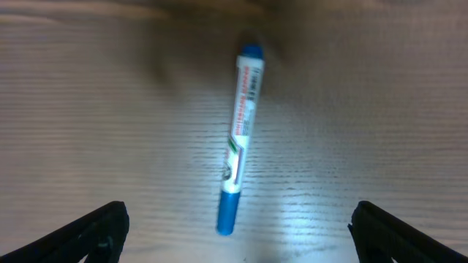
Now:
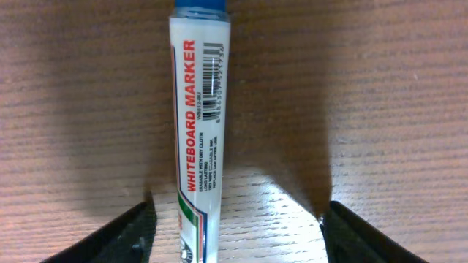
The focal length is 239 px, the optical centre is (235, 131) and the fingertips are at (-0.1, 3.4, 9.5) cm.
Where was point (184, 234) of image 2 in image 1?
[229, 160]
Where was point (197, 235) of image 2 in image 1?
[236, 160]
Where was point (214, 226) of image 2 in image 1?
[244, 158]
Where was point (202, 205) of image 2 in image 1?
[241, 143]
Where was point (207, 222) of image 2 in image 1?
[242, 153]
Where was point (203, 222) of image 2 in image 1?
[240, 153]
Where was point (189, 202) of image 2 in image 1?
[234, 141]
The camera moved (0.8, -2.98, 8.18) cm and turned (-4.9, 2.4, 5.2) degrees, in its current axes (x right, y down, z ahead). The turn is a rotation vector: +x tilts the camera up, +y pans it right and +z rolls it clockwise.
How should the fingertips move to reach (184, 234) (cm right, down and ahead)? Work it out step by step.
Match in image 1: (229, 160)
Lens distortion: small
Corrected for the turn = (229, 160) rotated by (4.9, -2.4, -5.2) degrees = (221, 140)
Parallax in y = 140 - 234 = -94 px
Pixels from centre = 140 - 131 = 9 px
Depth = (focal length * move down - pixels from centre * move ahead) / parallax = (239 * (-2.98) - 9 * 8.18) / (-94) = (-712.22 - 73.62) / (-94) = -785.84 / (-94) = 8.4 cm
Right of the camera = (x - centre x) * depth / focal length = (184 - 235) * 8.4 / 239 = -1.8 cm
Down from the camera = (y - centre y) * depth / focal length = (234 - 131) * 8.4 / 239 = 3.6 cm
Offset = (right, down, depth) - fingertips = (-1.8, 3.6, 8.4) - (-0.1, 3.4, 9.5) = (-1.7, 0.2, -1.1) cm
Would closing now pinch that exact spot? yes
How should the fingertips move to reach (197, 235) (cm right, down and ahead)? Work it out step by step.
Match in image 1: (236, 160)
Lens distortion: small
Corrected for the turn = (236, 160) rotated by (4.9, -2.4, -5.2) degrees = (228, 140)
Parallax in y = 140 - 235 = -95 px
Pixels from centre = 140 - 131 = 9 px
Depth = (focal length * move down - pixels from centre * move ahead) / parallax = (239 * (-2.98) - 9 * 8.18) / (-95) = (-712.22 - 73.62) / (-95) = -785.84 / (-95) = 8.3 cm
Right of the camera = (x - centre x) * depth / focal length = (197 - 235) * 8.3 / 239 = -1.3 cm
Down from the camera = (y - centre y) * depth / focal length = (235 - 131) * 8.3 / 239 = 3.6 cm
Offset = (right, down, depth) - fingertips = (-1.3, 3.6, 8.3) - (-0.1, 3.4, 9.5) = (-1.2, 0.2, -1.2) cm
Would closing now pinch that exact spot? yes
